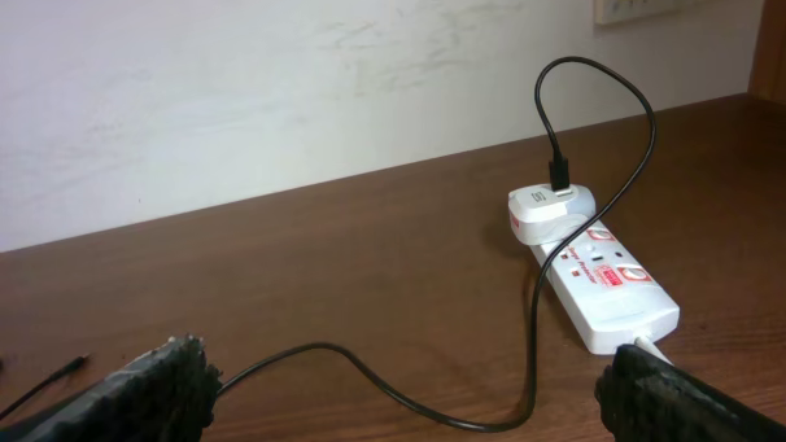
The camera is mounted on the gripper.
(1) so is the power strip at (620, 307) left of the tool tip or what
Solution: No
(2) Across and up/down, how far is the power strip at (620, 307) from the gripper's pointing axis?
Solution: Right by 141 millimetres, down by 109 millimetres
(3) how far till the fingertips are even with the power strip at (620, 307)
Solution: 159 millimetres
